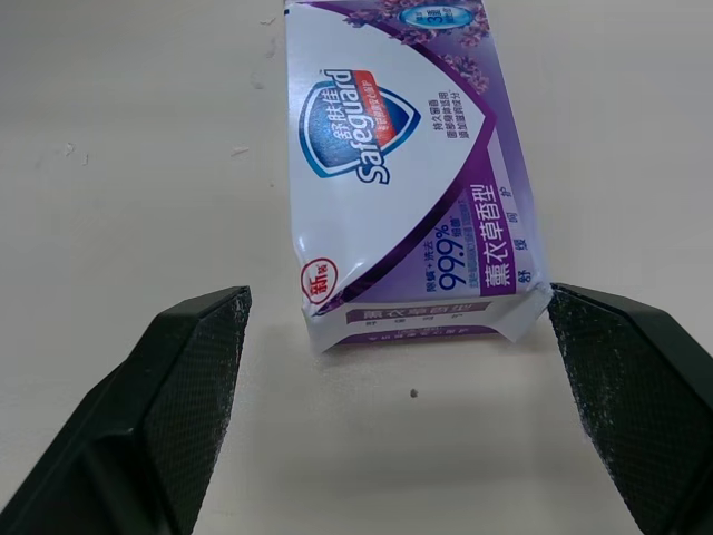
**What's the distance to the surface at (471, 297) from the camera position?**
9.4 centimetres

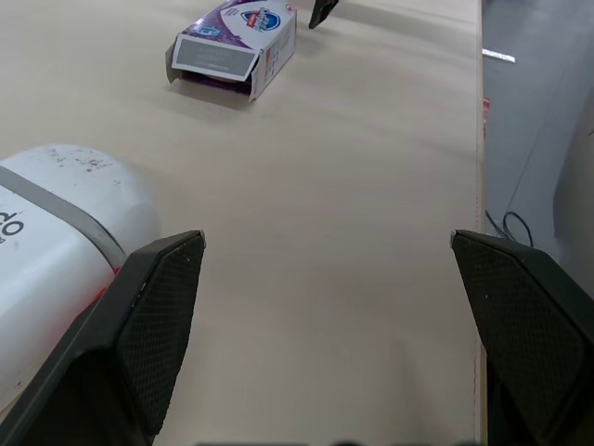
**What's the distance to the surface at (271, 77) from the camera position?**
25.3 centimetres

